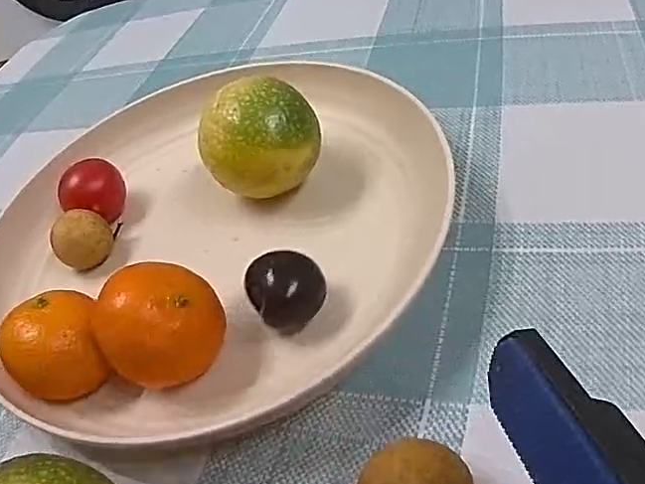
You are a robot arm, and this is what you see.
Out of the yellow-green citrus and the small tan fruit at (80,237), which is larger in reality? the yellow-green citrus
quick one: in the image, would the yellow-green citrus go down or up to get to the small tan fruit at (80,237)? down
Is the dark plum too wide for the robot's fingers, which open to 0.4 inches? yep
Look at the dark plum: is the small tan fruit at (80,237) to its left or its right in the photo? left
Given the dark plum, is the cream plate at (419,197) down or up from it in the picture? up
